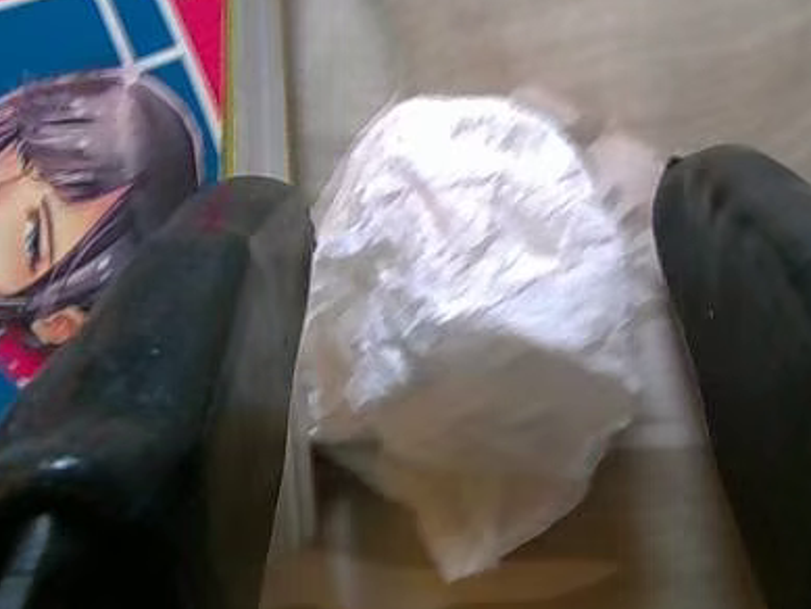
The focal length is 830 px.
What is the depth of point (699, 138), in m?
0.11
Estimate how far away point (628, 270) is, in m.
0.10
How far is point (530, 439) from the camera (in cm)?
10.1
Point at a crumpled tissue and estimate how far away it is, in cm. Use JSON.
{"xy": [465, 315], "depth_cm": 9.2}
